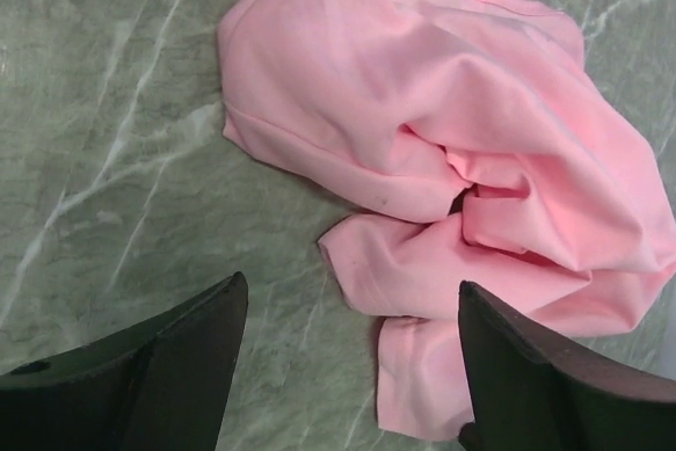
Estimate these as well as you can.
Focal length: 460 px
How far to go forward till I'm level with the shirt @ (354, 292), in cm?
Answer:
5.4 centimeters
